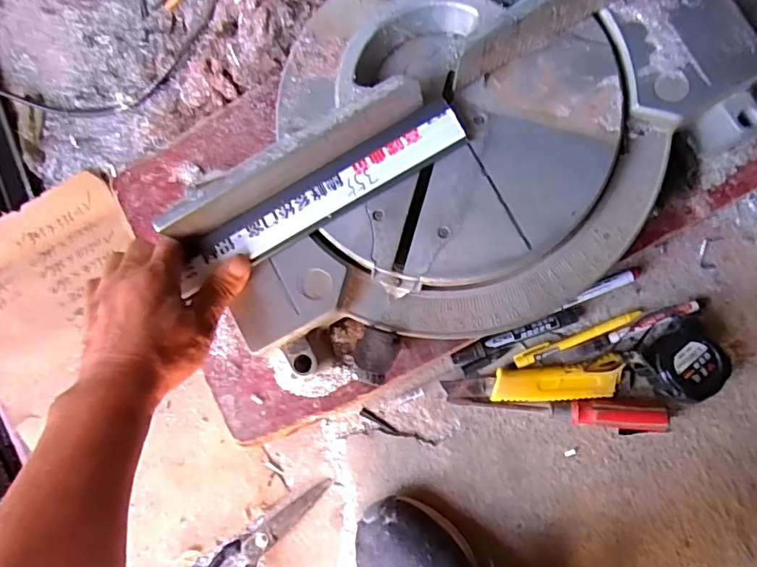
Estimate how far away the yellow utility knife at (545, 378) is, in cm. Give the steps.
Edge pixels: (447, 398), (623, 373)
Physical size parallel to the image plane ≈ 17.0 cm
Size in pixels = √((623 - 447)² + (398 - 373)²) = 178 px
Focal length ≈ 530 px
Depth = focal length × physical size / size in pixels = 530 × 17.0 / 178 = 50.6 cm
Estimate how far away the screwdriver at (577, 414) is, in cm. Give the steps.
Edge pixels: (449, 402), (669, 414)
Physical size parallel to the image plane ≈ 20.8 cm
Size in pixels = √((669 - 449)² + (414 - 402)²) = 220 px
Depth = focal length × physical size / size in pixels = 530 × 20.8 / 220 = 50.1 cm
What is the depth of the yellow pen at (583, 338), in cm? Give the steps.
Edge pixels: (513, 362), (642, 311)
Physical size parallel to the image plane ≈ 13.4 cm
Size in pixels = √((642 - 513)² + (362 - 311)²) = 139 px
Depth = focal length × physical size / size in pixels = 530 × 13.4 / 139 = 51.1 cm
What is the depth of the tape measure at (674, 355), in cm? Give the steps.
Edge pixels: (658, 335), (711, 396)
Physical size parallel to the image plane ≈ 7.4 cm
Size in pixels = √((711 - 658)² + (396 - 335)²) = 81 px
Depth = focal length × physical size / size in pixels = 530 × 7.4 / 81 = 48.4 cm
